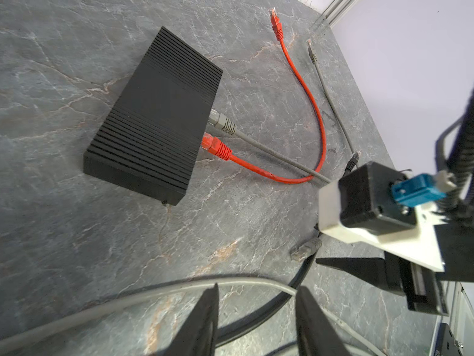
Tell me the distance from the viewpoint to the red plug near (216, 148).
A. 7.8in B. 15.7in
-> A
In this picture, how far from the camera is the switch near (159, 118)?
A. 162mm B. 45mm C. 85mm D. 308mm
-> A
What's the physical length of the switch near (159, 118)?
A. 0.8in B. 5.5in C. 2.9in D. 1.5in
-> B
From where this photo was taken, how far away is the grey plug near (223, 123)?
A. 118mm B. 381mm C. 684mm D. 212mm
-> D
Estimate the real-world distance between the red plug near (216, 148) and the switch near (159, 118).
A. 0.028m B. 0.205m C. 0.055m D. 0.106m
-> C
